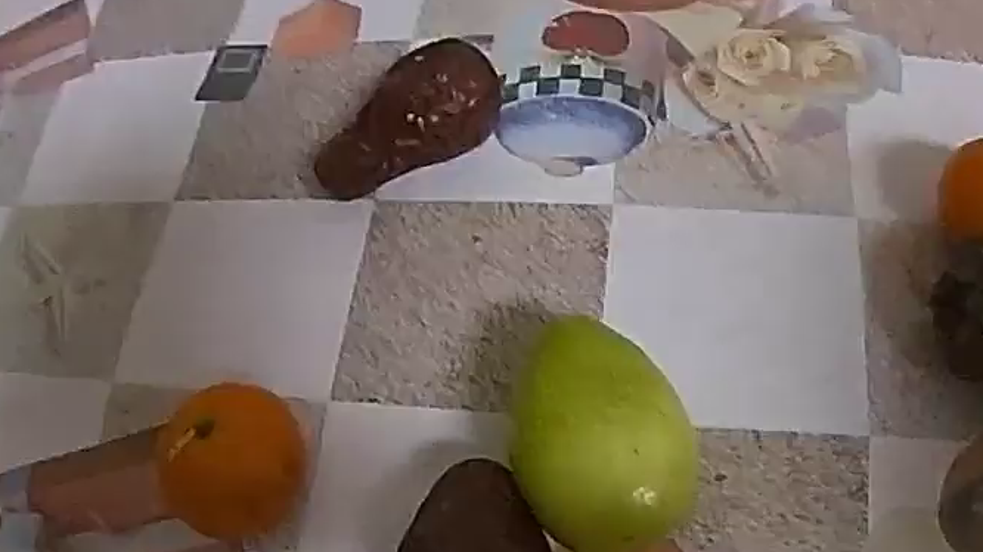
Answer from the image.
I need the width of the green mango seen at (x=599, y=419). My estimate is 3.6 cm.
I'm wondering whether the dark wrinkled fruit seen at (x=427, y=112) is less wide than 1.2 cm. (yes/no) No.
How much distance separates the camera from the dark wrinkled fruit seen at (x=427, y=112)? Depth: 22.7 cm.
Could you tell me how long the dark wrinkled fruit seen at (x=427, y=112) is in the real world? Best guess, 5.5 cm.
